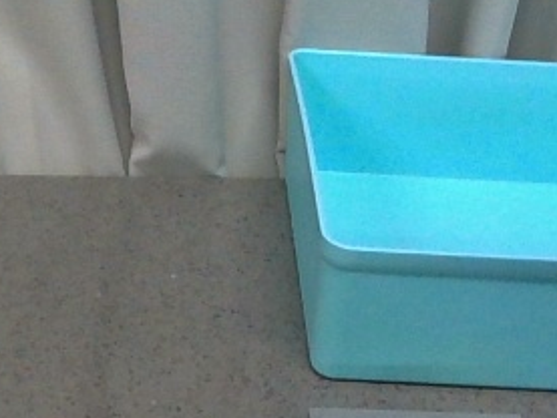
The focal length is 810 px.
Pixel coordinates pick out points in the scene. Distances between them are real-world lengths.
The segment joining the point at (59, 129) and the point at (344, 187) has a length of 8.9 in.
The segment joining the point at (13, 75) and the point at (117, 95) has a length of 3.1 in.
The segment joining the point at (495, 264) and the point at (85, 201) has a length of 12.2 in.
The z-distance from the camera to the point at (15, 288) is 19.7 in.
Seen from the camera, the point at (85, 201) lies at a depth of 23.2 in.
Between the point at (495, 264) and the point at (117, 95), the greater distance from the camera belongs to the point at (117, 95).
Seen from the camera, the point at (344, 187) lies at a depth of 25.2 in.
